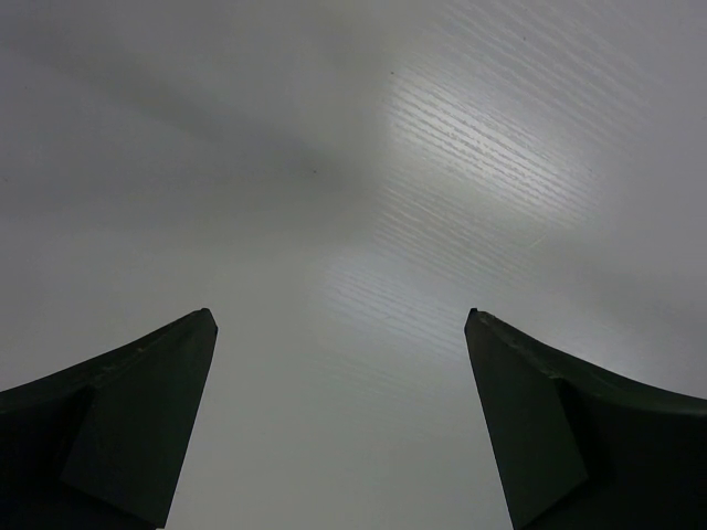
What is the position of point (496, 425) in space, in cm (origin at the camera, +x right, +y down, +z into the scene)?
(3.8, 4.4, 11.7)

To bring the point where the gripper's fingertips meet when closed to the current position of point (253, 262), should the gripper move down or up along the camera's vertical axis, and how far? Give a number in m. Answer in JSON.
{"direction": "up", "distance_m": 0.020}

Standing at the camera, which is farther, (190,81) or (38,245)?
(38,245)

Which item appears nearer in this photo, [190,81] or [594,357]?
[190,81]

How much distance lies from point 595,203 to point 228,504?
12.48 inches

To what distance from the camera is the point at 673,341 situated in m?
0.275

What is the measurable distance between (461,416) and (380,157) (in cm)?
18.7

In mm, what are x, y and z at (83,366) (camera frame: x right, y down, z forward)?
(-61, 22, 96)

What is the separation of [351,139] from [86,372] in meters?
0.146

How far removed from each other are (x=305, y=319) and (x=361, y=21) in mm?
150

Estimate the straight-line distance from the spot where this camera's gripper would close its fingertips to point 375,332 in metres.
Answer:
0.107

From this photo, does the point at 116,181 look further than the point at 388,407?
No

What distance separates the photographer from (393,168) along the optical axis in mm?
207

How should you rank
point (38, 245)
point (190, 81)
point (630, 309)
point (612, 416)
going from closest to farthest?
point (612, 416)
point (190, 81)
point (38, 245)
point (630, 309)

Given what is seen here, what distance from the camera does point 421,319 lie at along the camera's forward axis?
9.87 inches

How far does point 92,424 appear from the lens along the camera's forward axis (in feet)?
0.264

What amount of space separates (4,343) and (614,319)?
35.3cm

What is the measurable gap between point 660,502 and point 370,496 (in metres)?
0.305

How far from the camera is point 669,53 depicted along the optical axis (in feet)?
0.629

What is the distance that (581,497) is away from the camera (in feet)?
0.242

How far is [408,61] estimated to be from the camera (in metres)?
0.185

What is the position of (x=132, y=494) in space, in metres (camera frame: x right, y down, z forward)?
(-0.050, 0.051, 0.095)

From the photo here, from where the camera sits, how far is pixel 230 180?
0.668 feet

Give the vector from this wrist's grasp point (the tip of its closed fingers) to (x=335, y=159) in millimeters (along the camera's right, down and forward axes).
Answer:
(-4, -68, 54)

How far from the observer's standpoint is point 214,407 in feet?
0.889

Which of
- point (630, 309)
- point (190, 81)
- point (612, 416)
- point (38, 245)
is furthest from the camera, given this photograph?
point (630, 309)

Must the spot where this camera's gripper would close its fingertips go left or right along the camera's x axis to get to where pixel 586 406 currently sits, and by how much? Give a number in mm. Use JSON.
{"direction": "right", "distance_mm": 45}
